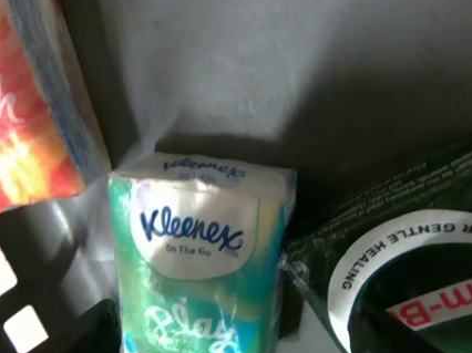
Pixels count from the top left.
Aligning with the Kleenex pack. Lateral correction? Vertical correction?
left 0.7 centimetres, then up 1.5 centimetres
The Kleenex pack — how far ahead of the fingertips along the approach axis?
0.9 centimetres
